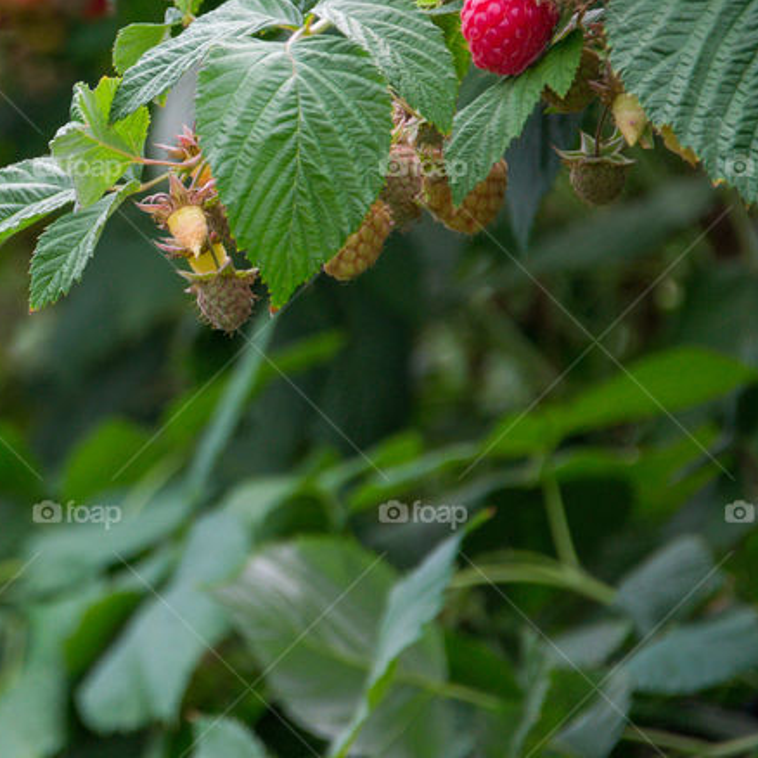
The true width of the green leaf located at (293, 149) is 3.5 cm.
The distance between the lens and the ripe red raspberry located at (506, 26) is 47.0 cm.
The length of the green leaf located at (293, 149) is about 5.0 cm.
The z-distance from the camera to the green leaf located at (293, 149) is 44.5 cm.
